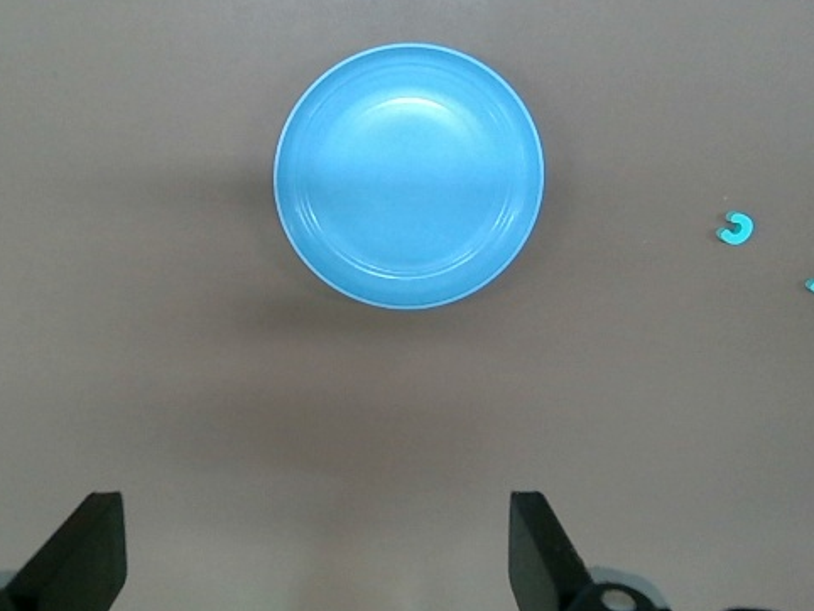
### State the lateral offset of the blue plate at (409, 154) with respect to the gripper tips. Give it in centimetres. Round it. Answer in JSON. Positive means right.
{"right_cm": 5}

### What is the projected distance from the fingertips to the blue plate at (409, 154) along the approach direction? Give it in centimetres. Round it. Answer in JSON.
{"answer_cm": 34}

